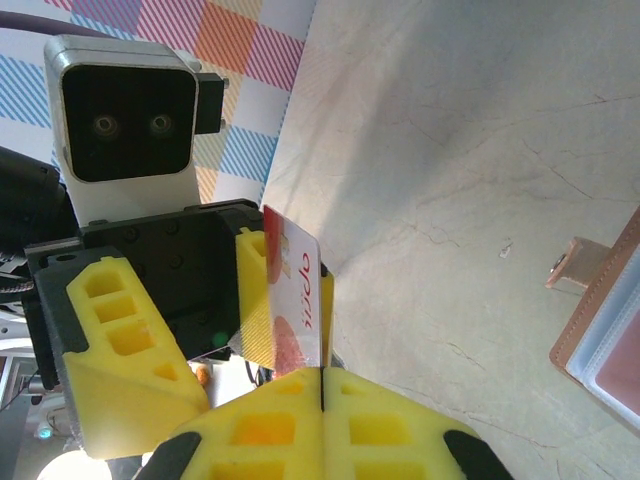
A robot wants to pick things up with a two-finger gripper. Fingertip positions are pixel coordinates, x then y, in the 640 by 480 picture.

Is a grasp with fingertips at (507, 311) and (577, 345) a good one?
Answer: No

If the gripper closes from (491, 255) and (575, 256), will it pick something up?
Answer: No

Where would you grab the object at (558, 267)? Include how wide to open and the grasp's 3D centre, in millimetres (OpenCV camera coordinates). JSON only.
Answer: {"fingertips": [[554, 259], [619, 270]], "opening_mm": 31, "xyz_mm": [130, 11, 188]}

